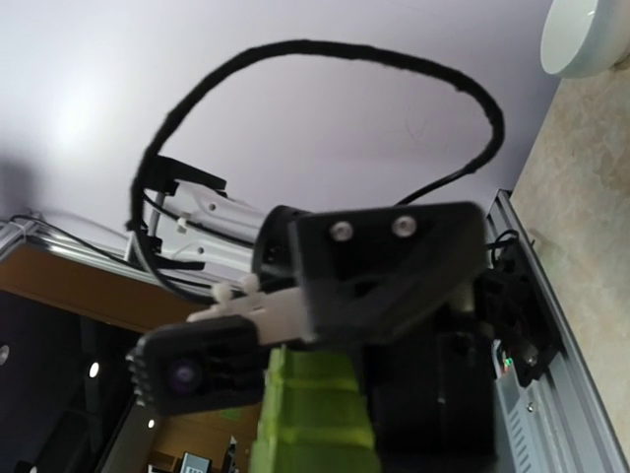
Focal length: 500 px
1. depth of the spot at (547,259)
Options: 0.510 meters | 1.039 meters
0.510 meters
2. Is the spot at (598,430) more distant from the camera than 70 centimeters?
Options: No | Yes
No
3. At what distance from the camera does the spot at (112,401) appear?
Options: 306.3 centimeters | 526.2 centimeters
526.2 centimeters
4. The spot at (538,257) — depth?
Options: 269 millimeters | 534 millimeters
534 millimeters
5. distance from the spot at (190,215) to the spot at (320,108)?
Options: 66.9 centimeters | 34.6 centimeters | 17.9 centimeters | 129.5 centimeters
34.6 centimeters
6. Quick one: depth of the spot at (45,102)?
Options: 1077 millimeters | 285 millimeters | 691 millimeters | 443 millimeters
691 millimeters
